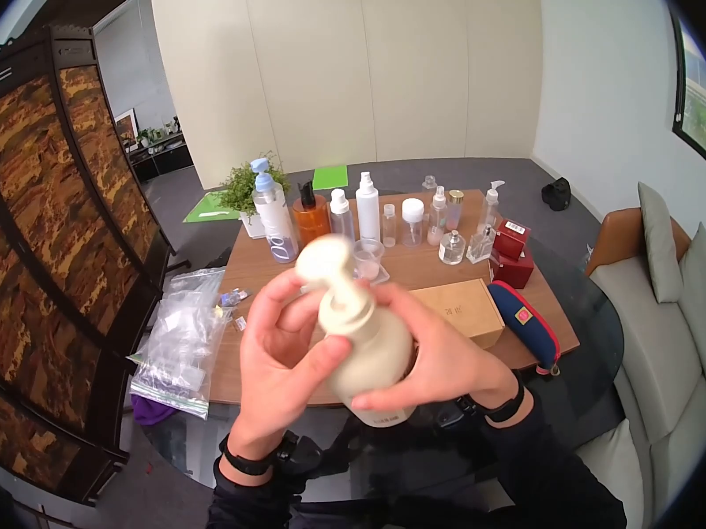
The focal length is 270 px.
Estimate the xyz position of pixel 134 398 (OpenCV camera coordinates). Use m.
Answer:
(-0.420, 0.270, 0.349)

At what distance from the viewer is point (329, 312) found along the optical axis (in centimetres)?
15.8

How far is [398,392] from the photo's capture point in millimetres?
177

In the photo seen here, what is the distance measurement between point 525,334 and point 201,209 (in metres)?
2.35

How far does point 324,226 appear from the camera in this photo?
0.55 metres

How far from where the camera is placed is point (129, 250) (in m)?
1.08

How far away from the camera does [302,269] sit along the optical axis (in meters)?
0.14

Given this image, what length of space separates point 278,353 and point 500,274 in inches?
17.62

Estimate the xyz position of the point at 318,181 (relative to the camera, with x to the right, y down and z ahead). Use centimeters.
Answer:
(-29.2, -72.1, 226.1)

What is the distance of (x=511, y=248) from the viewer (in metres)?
0.45

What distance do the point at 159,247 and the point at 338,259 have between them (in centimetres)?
178.6

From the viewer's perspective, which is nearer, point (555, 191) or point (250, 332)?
point (250, 332)

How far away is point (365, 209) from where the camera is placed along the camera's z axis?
0.55 metres

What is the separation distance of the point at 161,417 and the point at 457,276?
0.65m

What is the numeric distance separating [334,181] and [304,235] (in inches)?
73.75

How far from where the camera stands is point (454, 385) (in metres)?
0.18

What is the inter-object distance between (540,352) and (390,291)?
0.37 meters

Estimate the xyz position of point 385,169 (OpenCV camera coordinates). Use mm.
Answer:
(297, -854, 2327)

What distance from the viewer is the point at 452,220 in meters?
0.62
